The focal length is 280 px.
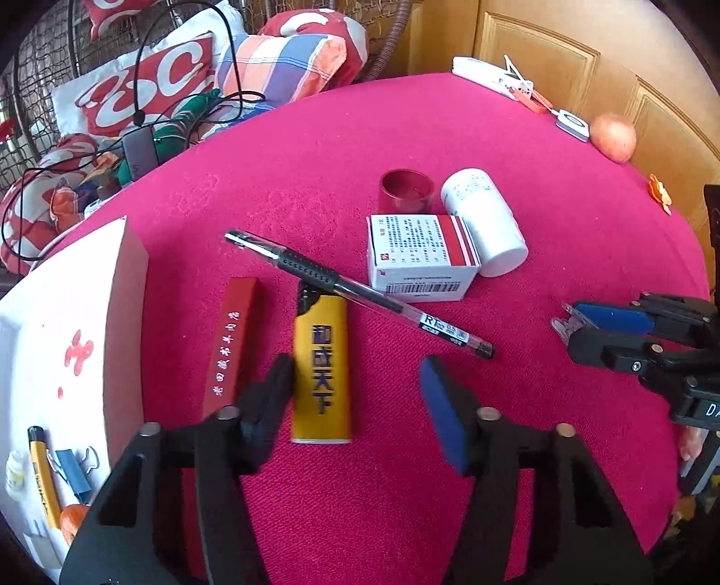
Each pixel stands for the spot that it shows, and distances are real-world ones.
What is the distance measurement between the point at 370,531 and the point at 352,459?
0.04m

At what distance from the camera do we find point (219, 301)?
0.14 meters

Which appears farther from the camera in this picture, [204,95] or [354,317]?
[204,95]

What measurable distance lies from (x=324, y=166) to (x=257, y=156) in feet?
0.23

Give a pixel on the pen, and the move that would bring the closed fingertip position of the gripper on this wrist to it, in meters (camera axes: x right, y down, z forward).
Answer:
(355, 292), offset (0.000, -0.036, -0.005)

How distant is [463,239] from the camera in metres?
0.12

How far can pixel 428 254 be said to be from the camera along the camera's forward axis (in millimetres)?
117

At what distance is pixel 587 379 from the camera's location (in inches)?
4.46

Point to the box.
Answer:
(67, 324)

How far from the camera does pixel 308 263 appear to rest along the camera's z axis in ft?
0.42

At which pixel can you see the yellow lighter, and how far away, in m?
[320, 373], 0.110 m

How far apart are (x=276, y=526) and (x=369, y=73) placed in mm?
512

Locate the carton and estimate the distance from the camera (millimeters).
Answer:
[420, 256], 116 millimeters

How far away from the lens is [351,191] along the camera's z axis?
0.19 m

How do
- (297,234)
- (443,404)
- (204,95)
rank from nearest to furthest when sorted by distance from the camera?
(443,404) → (297,234) → (204,95)

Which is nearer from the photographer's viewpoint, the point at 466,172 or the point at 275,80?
the point at 466,172

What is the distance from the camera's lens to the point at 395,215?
0.13 m

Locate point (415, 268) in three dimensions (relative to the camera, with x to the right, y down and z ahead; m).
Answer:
(0.025, -0.011, 0.115)

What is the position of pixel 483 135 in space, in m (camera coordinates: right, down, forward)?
(0.139, -0.174, 0.243)

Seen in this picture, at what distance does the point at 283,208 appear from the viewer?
18.0 centimetres

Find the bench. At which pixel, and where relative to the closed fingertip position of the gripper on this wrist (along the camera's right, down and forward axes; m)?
(562, 216), offset (0.174, -0.101, 0.049)

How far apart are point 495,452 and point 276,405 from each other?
71 mm
